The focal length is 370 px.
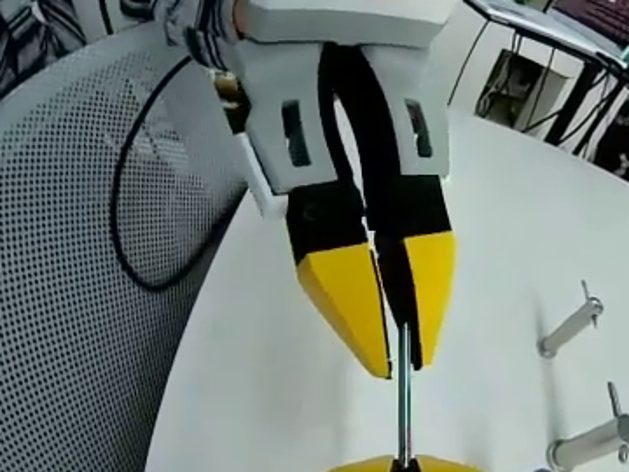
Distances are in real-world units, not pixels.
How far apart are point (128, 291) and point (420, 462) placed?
19.3 centimetres

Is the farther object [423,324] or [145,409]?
[145,409]

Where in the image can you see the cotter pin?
(404, 399)

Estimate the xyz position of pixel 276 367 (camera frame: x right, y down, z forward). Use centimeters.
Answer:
(-2.4, 7.6, 20.7)

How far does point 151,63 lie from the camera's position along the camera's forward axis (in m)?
0.215

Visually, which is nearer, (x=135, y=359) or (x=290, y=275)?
(x=135, y=359)

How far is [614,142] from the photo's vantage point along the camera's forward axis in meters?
1.680

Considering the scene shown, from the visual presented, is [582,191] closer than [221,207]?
No

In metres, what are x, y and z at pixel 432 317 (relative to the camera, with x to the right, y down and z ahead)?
(0.040, 0.027, 0.118)

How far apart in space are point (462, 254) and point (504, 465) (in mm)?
171

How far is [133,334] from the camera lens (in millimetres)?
210

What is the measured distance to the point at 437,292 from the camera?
0.120 m

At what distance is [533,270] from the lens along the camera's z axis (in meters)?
0.285

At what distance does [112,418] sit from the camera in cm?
17.9

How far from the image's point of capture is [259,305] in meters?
0.236

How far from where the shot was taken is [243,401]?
0.625ft

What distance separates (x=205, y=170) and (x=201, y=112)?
0.046m

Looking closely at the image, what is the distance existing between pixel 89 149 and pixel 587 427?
37.1 cm
